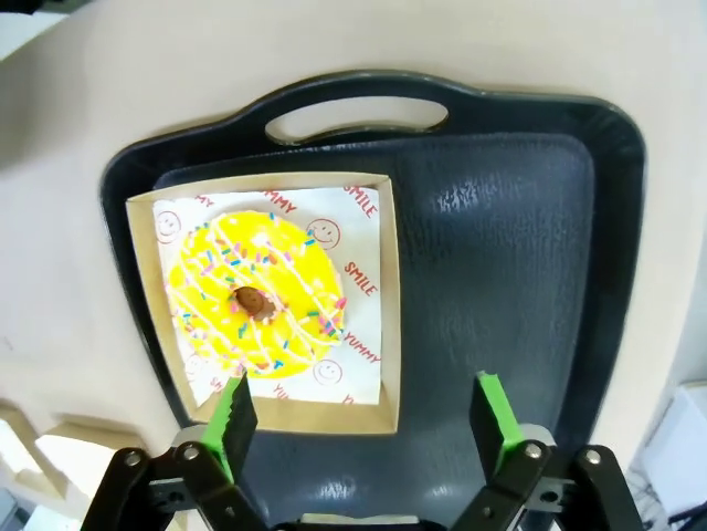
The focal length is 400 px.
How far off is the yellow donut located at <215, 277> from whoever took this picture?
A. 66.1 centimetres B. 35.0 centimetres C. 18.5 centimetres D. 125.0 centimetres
C

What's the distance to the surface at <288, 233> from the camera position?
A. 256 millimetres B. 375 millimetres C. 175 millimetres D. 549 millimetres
C

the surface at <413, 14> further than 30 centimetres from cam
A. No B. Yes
A

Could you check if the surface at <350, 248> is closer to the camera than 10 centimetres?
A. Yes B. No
B

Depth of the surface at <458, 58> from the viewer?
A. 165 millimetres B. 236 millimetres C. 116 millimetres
A

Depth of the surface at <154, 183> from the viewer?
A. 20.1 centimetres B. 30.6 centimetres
A

